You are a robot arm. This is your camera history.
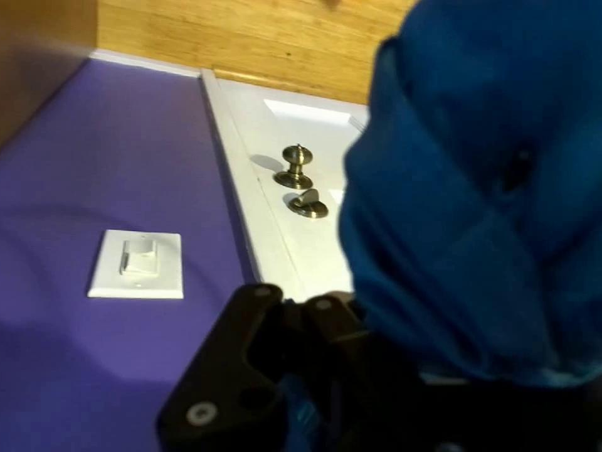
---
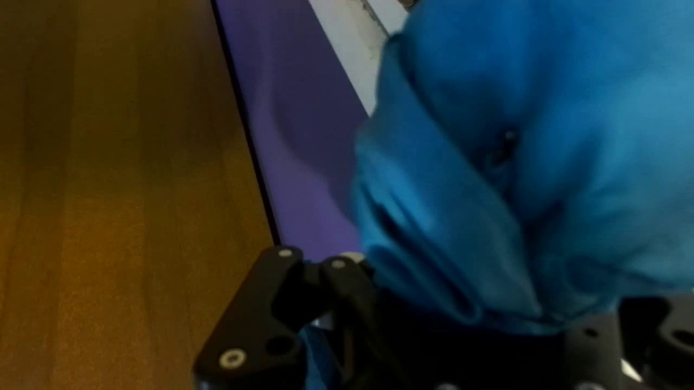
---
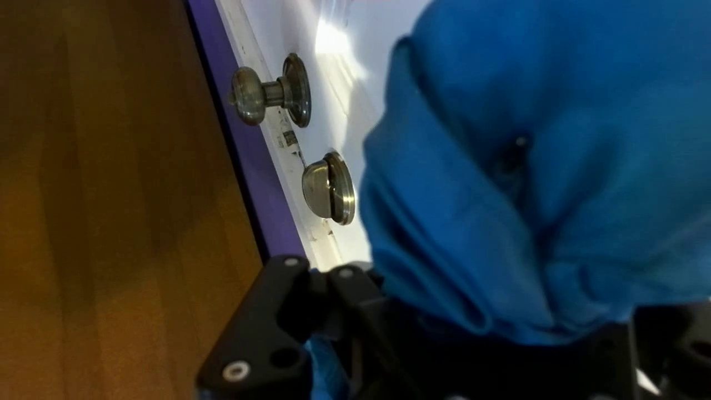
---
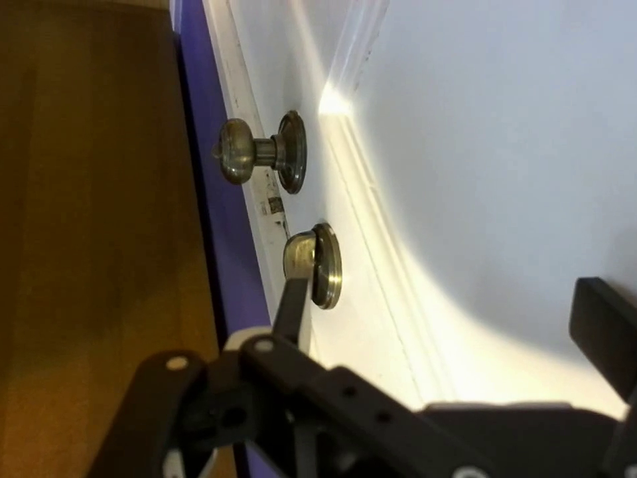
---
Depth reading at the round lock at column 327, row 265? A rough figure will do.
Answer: Approximately 0.34m.
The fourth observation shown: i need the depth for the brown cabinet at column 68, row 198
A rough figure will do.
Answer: Approximately 0.85m.
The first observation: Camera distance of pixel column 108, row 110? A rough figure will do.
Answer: Approximately 0.96m.
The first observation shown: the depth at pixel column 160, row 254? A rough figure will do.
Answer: Approximately 0.51m.
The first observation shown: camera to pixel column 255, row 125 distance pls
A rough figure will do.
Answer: Approximately 1.14m.
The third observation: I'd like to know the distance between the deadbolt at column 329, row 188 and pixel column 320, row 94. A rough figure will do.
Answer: Approximately 0.08m.
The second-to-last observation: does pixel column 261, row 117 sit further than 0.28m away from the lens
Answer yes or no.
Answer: Yes.
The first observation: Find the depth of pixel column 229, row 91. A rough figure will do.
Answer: Approximately 1.42m.
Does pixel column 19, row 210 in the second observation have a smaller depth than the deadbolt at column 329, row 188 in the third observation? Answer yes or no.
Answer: No.
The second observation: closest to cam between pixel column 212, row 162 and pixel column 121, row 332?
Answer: Pixel column 121, row 332.
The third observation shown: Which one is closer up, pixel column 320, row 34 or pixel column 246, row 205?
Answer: Pixel column 320, row 34.
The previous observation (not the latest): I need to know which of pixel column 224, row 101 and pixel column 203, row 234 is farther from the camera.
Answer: Pixel column 224, row 101.
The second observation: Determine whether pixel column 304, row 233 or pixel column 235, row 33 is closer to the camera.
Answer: Pixel column 304, row 233.
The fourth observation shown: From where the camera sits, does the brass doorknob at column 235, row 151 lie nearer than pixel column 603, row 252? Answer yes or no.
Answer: No.
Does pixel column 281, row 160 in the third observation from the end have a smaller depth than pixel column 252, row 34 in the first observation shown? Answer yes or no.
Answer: Yes.
